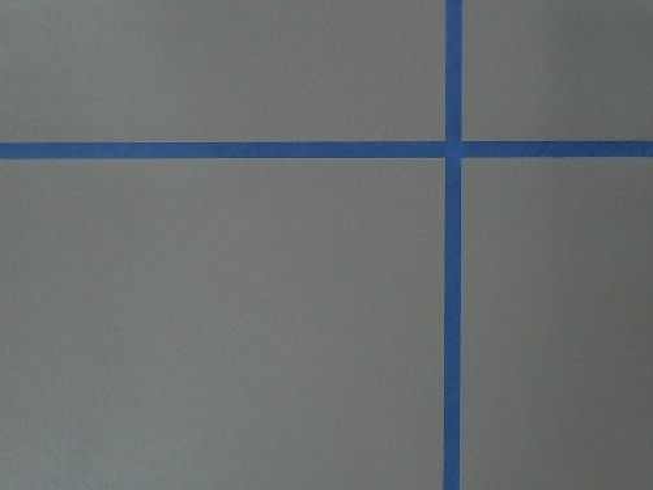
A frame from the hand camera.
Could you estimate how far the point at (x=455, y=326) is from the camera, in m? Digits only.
0.372
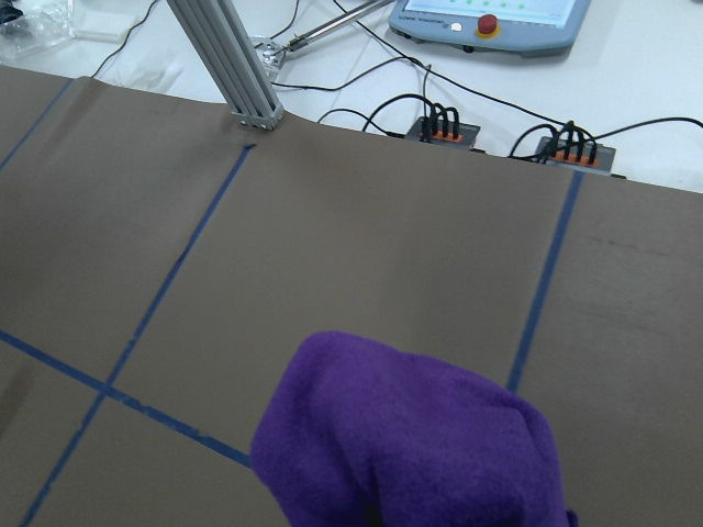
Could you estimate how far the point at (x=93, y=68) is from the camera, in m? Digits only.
1.031
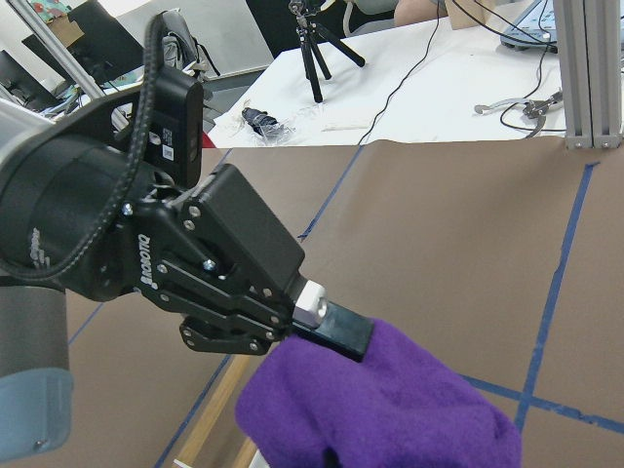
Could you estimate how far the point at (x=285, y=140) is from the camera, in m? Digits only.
1.257
